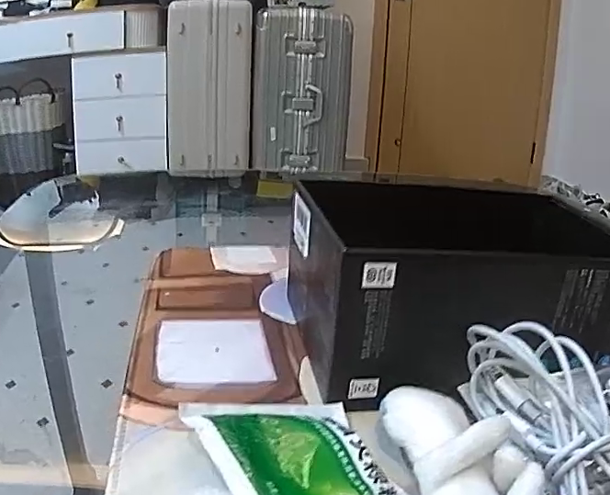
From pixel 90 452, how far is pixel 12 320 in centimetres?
14.9

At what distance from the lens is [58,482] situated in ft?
0.610

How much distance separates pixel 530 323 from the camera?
8.53 inches

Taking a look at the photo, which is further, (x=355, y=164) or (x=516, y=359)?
(x=355, y=164)

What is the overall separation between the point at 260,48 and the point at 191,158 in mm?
473

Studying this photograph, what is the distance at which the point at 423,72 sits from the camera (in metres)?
2.520

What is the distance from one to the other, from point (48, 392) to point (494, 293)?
0.208 meters

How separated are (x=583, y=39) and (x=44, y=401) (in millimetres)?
2776

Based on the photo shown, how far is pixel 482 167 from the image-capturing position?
273.6 centimetres

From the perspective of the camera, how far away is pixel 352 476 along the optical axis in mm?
175

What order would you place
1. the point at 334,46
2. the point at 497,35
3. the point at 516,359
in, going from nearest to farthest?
the point at 516,359 < the point at 334,46 < the point at 497,35

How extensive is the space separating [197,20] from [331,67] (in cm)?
49.8

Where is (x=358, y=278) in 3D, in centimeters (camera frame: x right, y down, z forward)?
(2.1, 1.2, 21.7)

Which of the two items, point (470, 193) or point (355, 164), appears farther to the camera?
point (355, 164)

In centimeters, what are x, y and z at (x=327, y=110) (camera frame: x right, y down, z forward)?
(8.3, -49.9, 201.4)

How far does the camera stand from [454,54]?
2504 mm

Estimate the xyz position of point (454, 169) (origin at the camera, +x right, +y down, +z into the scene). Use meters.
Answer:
(0.731, -0.399, 2.715)

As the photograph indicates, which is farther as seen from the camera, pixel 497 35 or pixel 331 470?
pixel 497 35

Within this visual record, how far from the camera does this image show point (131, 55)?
1.880 meters

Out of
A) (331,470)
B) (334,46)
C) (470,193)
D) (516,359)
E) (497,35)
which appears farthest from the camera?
(497,35)

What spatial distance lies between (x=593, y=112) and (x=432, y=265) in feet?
8.374

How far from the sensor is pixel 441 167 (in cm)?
270.5

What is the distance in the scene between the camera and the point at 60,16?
1765 millimetres
